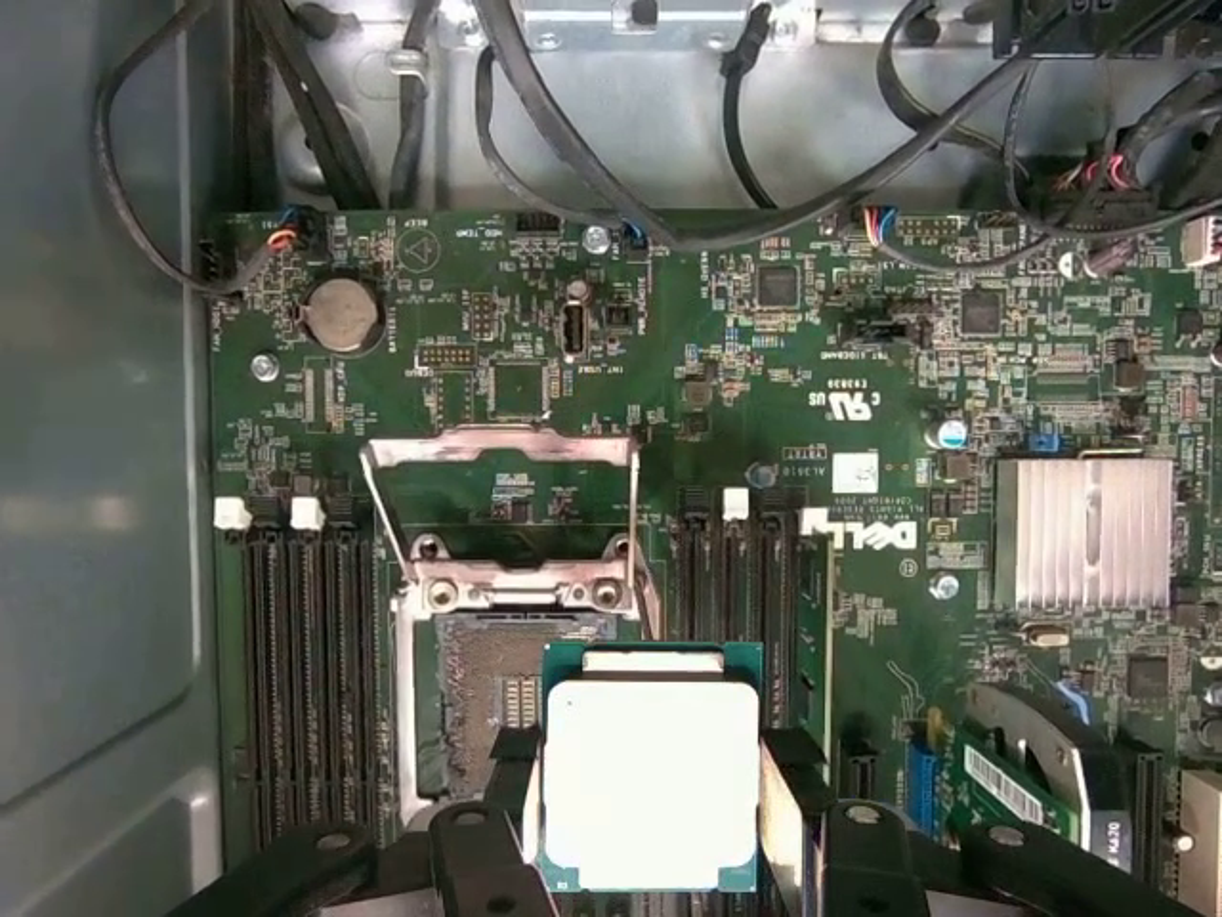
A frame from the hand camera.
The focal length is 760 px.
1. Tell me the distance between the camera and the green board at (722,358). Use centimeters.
21.9cm.
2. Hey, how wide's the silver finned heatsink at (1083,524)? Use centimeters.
4.7cm.
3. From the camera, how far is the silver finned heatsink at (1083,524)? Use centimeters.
20.9cm.
